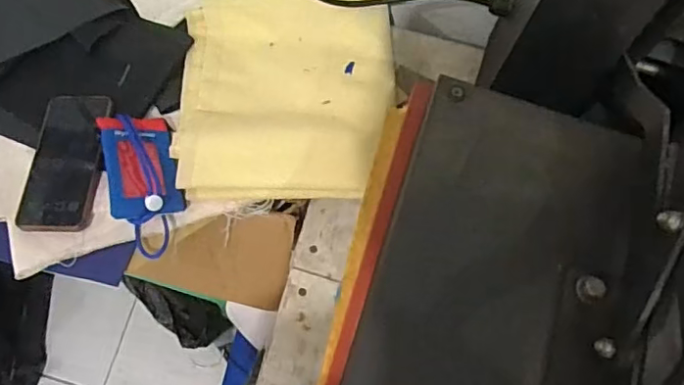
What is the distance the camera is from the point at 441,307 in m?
0.437

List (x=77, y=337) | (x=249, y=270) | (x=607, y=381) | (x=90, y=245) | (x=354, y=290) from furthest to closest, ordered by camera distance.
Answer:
(x=77, y=337)
(x=249, y=270)
(x=90, y=245)
(x=354, y=290)
(x=607, y=381)

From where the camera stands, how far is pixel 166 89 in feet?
2.166

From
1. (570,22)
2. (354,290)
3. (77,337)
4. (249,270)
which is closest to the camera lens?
(354,290)

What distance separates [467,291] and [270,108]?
307 mm

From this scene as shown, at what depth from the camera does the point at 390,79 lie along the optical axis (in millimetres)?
639

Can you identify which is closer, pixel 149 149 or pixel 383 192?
pixel 383 192

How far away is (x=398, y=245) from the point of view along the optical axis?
1.485ft

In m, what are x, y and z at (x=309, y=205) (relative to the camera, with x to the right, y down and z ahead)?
(-0.039, 0.014, 0.629)

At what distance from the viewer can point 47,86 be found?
2.125ft

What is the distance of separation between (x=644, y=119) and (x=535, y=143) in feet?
0.310

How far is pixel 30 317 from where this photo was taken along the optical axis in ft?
3.615

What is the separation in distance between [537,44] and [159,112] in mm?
413

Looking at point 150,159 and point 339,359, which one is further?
point 150,159

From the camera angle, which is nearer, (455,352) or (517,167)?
(455,352)

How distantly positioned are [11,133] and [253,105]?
300 millimetres

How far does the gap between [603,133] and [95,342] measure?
3.332 ft

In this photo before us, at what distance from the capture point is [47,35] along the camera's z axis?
660 millimetres

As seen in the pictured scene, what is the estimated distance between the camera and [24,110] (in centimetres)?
64.0

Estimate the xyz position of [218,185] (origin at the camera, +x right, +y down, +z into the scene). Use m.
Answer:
(-0.131, -0.007, 0.577)

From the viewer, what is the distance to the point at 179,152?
1.905 feet

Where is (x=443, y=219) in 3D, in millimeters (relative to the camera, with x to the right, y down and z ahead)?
(79, 21, 462)

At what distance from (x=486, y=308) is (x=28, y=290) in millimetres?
1004
